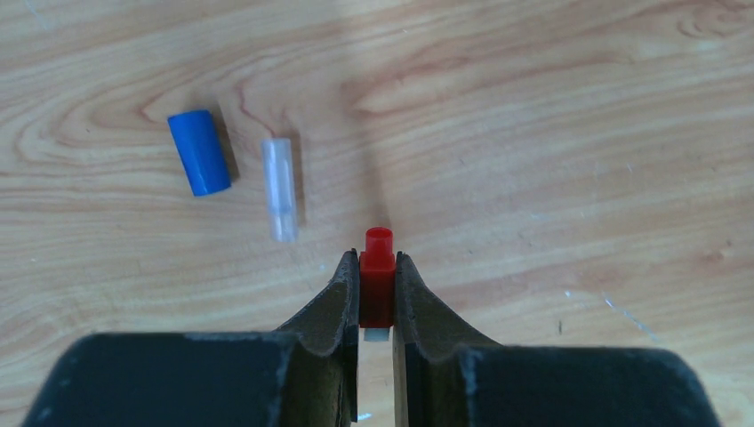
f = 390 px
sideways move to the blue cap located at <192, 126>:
Left by 0.069 metres
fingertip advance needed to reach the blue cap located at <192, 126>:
0.033 metres
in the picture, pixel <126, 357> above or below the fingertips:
Below
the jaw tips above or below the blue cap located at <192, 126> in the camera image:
Below
